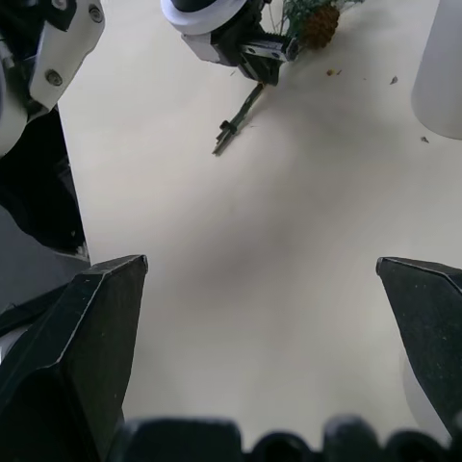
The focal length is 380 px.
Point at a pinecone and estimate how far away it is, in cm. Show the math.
Pixel: (317, 33)
Edges: (306, 19), (333, 33)
Size in the image = √((333 − 306)² + (33 − 19)²) = 30 px
True size ≈ 2.6 cm
Distance from the camera = focal length × true size / size in the image = 380 × 2.6 / 30 = 32.9 cm
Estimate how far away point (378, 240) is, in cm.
24.7
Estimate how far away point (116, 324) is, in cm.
7.7
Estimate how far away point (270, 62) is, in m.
0.273
